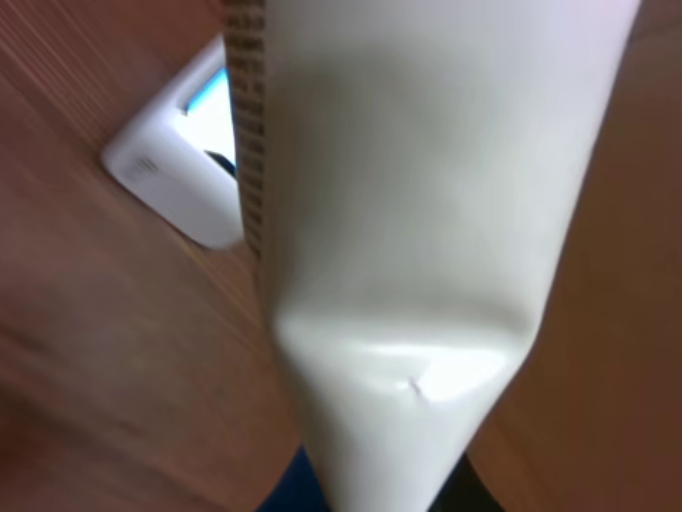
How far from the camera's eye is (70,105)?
28.0 cm

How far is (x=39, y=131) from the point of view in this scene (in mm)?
268

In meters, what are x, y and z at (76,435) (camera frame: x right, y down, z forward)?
(-0.141, 0.096, 0.258)

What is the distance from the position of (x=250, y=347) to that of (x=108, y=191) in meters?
0.14

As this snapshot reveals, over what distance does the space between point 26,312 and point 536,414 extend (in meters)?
0.47

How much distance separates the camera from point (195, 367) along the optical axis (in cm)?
30.5

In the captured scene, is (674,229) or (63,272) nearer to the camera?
(63,272)

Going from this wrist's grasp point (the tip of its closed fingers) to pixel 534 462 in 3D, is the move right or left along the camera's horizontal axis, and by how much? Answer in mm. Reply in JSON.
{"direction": "right", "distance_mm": 229}

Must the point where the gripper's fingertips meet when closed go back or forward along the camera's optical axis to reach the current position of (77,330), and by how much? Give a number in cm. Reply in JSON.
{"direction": "forward", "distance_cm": 17.1}

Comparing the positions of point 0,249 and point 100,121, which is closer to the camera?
point 0,249

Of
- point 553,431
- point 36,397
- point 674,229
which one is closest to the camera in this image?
point 36,397

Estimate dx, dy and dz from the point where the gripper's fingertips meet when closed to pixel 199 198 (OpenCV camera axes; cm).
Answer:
(-9.0, -6.8, 18.4)

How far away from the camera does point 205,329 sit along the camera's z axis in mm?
313

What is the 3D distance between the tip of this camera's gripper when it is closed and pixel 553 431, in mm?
491

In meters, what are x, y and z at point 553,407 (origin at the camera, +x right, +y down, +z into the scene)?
(0.228, 0.162, 0.475)

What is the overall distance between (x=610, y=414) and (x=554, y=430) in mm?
75

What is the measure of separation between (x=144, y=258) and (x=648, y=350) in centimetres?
39.9

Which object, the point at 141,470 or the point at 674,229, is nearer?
the point at 141,470

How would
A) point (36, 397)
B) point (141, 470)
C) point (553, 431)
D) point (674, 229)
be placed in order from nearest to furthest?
point (36, 397) < point (141, 470) < point (674, 229) < point (553, 431)

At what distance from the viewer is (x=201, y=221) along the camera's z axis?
298mm

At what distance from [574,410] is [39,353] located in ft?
1.52

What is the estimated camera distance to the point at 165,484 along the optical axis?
0.929 ft

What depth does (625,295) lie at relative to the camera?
0.35 metres

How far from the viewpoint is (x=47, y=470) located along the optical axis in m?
0.25

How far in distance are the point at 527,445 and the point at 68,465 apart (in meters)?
0.47

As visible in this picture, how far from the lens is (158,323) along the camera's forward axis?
29.4 centimetres

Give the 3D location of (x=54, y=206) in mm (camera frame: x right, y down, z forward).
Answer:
(-157, -27, 268)
